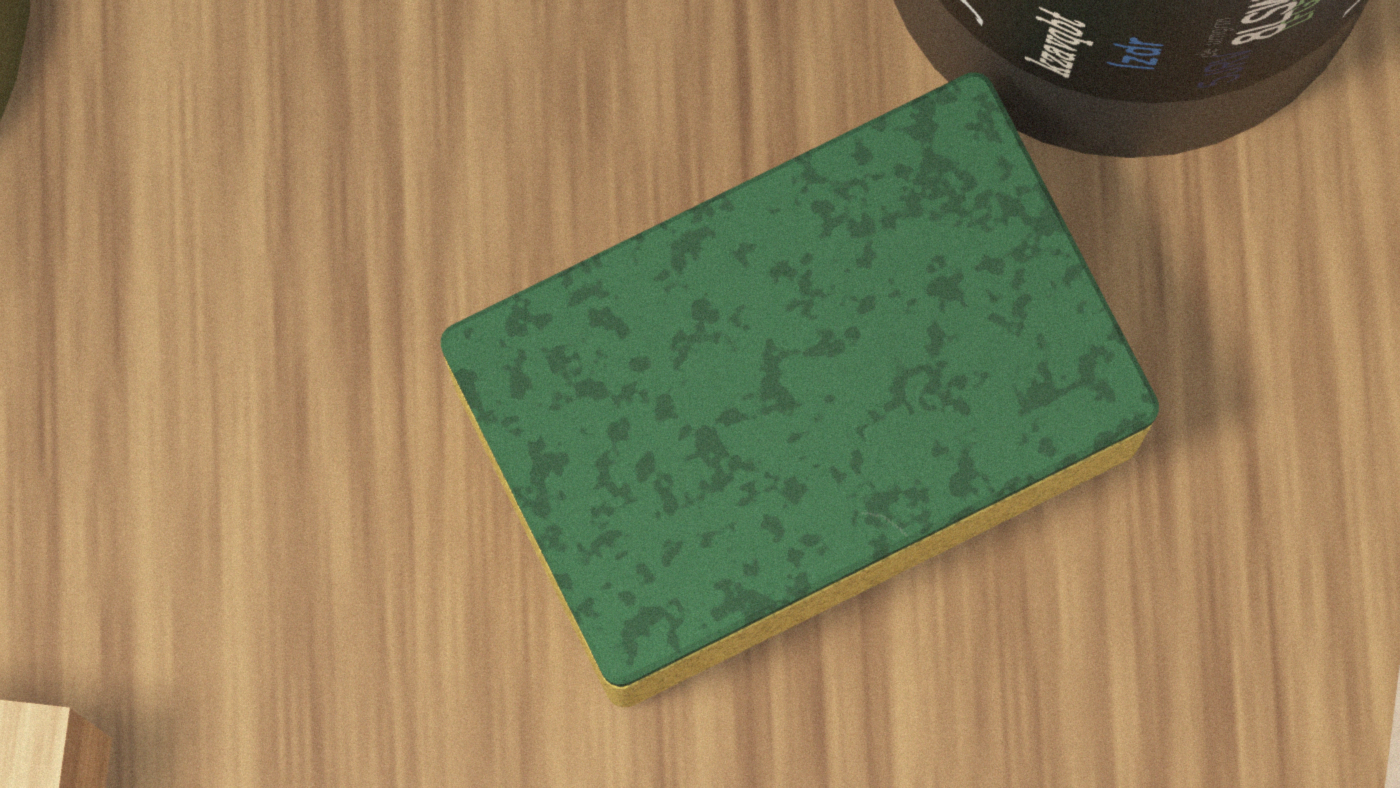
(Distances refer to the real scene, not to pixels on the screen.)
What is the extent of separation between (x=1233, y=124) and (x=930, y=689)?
109mm

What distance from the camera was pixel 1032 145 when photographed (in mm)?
767

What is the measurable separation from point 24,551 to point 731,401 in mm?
128

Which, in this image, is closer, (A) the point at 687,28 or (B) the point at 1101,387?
(B) the point at 1101,387

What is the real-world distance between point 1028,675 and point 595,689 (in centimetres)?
7.3

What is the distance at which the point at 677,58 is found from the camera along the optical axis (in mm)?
770

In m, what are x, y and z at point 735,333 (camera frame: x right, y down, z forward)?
(0.006, -0.010, 0.721)

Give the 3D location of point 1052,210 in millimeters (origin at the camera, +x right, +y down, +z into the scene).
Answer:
(57, -30, 725)

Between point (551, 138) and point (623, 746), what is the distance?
106 mm

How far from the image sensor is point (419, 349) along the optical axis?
2.497 ft

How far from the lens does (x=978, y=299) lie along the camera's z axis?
28.43 inches

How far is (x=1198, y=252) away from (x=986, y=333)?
2.33 inches

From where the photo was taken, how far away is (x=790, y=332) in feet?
2.367

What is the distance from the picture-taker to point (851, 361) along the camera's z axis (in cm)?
72.1

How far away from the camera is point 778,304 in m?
0.722

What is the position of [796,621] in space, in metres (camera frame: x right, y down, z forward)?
(0.016, 0.038, 0.746)

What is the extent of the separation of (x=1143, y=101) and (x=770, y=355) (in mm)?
74

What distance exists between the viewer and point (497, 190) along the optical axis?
30.15 inches

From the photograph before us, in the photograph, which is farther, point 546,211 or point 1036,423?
point 546,211

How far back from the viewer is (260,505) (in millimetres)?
756
